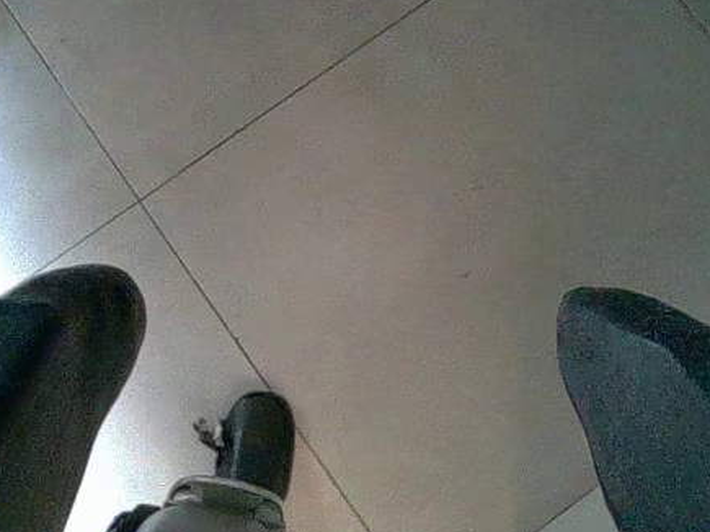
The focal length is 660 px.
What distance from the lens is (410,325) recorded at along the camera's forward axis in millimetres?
648

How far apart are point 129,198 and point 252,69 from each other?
0.175 metres

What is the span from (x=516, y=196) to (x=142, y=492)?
0.461 m

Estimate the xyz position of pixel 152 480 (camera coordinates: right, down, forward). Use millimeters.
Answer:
(-196, 207, 627)

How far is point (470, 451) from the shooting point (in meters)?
0.647

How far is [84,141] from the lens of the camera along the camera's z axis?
0.624 meters

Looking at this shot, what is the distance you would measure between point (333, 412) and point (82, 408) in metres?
0.580

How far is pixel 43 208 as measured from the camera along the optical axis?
617 mm

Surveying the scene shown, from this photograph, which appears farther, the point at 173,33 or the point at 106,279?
the point at 173,33

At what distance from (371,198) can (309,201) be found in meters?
0.060

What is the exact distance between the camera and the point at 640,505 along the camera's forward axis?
0.273 ft

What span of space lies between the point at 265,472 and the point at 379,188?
28.4cm

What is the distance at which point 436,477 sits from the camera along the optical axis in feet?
2.111

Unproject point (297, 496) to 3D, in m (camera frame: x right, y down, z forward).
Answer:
(-0.056, 0.224, 0.644)

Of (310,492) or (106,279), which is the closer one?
(106,279)

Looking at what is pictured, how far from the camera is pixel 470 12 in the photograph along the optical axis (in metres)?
0.665

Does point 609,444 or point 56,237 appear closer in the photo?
point 609,444

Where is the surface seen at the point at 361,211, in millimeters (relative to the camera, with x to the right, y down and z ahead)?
(5, -53, 642)

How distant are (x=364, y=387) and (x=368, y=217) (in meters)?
0.165

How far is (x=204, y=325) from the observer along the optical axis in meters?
0.626

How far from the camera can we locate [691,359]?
0.074m
